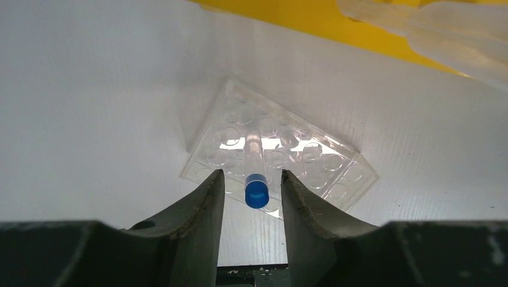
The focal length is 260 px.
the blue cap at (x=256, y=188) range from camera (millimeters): 160
